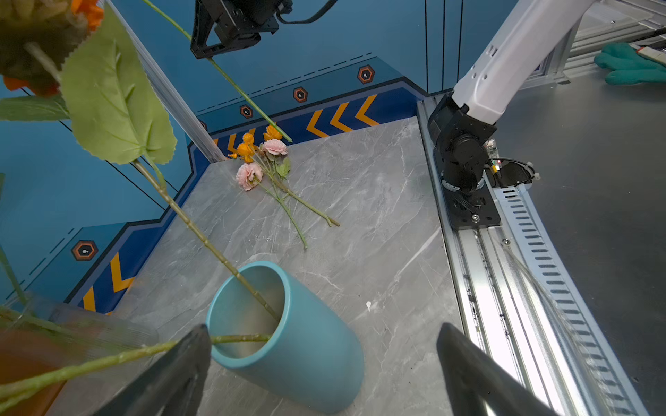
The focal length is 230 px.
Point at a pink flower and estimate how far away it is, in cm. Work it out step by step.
Location: (248, 176)
Edge pixels: (238, 182), (260, 167)
Size in the image = √((260 − 238)² + (182 − 167)²) = 27 px
Actual size ≈ 7.1 cm
Distance = focal length × actual size / size in the image = 230 × 7.1 / 27 = 60.5 cm
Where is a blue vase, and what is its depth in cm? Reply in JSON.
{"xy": [306, 366], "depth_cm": 18.5}
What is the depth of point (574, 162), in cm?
39.0
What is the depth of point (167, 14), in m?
0.596
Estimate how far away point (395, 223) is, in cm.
43.4
